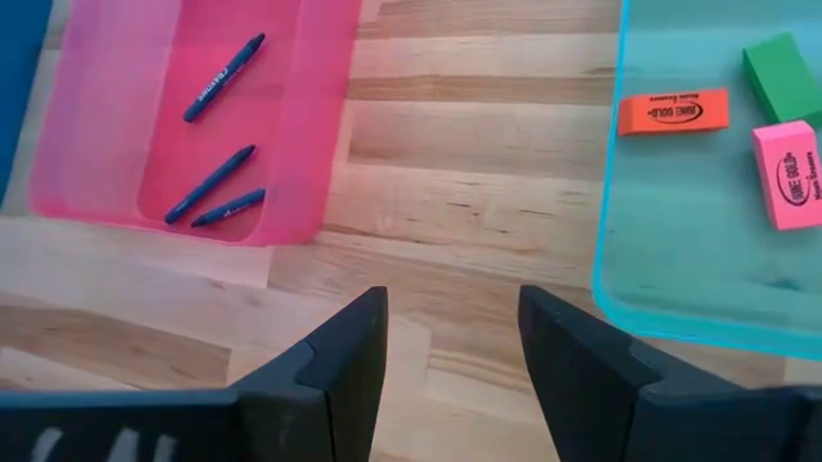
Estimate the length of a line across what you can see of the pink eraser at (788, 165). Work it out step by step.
Actual size ~ 4.9 cm
Edges: (782, 125), (799, 227)
Size in pixels = sqrt((799 - 782)**2 + (227 - 125)**2) = 103 px
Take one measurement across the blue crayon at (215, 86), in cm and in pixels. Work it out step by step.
Actual size ~ 8.9 cm
Edges: (185, 120), (264, 33)
Size in pixels = sqrt((264 - 185)**2 + (120 - 33)**2) = 118 px
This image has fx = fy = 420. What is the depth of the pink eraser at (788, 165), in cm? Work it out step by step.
Depth = focal length * actual size / size in pixels = 420 * 4.9 / 103 = 20.0 cm
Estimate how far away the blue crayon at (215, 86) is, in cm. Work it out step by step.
Depth = focal length * actual size / size in pixels = 420 * 8.9 / 118 = 31.7 cm
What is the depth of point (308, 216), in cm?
25.8
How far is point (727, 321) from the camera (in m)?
0.20
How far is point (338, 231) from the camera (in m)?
0.27
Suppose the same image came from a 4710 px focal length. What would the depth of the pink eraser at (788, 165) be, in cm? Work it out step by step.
Depth = focal length * actual size / size in pixels = 4710 * 4.9 / 103 = 224.1 cm
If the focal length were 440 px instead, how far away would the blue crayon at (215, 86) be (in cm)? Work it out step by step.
Depth = focal length * actual size / size in pixels = 440 * 8.9 / 118 = 33.2 cm
